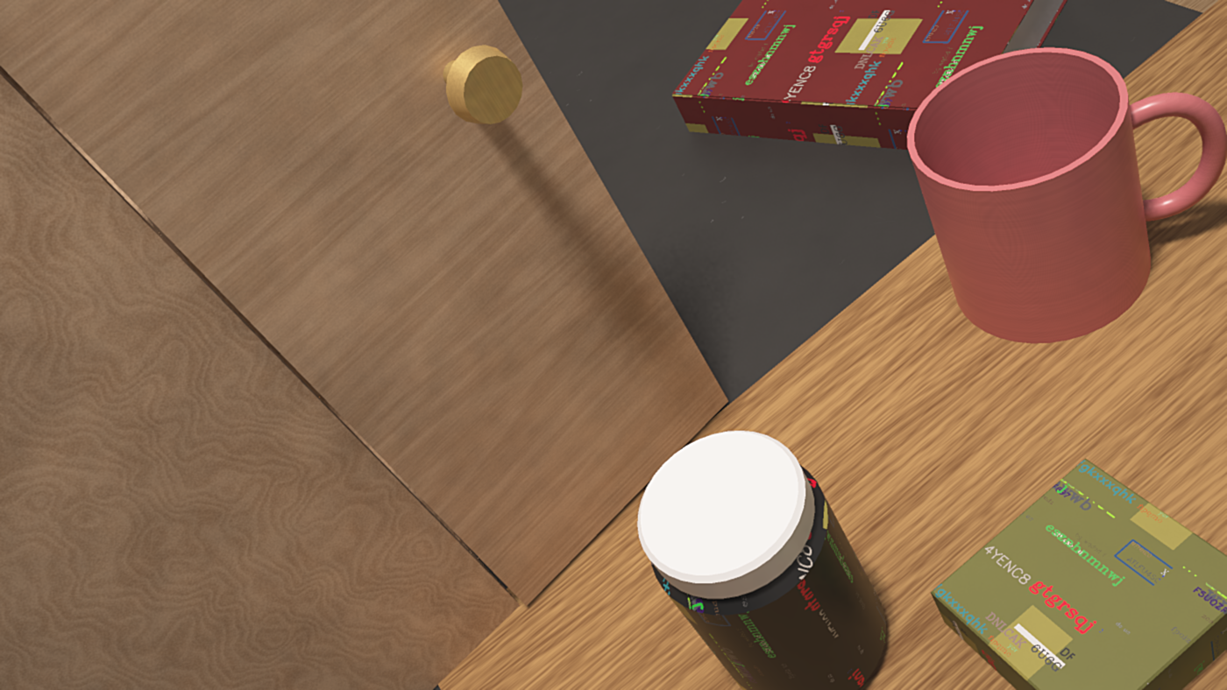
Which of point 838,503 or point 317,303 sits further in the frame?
point 838,503

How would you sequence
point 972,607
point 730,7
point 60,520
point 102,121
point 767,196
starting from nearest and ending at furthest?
point 102,121 → point 60,520 → point 972,607 → point 767,196 → point 730,7

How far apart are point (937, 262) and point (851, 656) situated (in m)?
0.234

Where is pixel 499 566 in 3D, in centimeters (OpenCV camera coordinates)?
(-5.3, 10.4, 52.8)

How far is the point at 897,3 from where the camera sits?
0.692 m

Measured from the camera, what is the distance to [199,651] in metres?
0.459

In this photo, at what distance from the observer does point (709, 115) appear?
0.726 meters

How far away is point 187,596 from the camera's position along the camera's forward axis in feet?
1.461

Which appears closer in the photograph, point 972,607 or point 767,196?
point 972,607

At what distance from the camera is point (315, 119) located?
0.391 meters

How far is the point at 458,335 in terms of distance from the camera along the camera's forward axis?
0.463m

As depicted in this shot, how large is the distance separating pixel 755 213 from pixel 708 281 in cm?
5.5

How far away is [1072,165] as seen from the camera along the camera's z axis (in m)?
0.453

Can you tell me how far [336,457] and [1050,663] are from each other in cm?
28.2

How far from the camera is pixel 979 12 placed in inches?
25.69

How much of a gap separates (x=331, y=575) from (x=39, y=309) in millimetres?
171

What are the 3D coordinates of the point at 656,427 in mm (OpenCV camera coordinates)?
(21, 41, 555)

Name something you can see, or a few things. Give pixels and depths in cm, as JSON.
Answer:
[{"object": "jar", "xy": [762, 566], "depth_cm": 38.4}]
